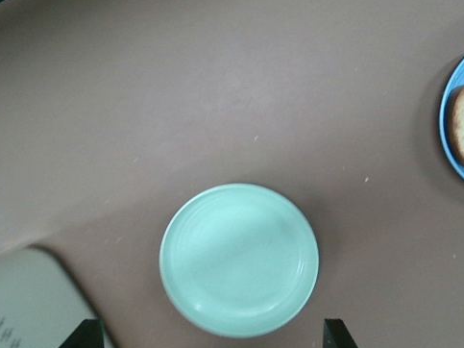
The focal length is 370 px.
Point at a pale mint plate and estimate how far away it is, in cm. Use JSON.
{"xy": [240, 258], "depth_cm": 48.5}
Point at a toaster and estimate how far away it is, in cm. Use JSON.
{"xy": [13, 317], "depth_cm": 37.5}
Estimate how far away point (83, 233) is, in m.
0.494
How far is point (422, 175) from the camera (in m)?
0.467
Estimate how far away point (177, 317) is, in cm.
50.7
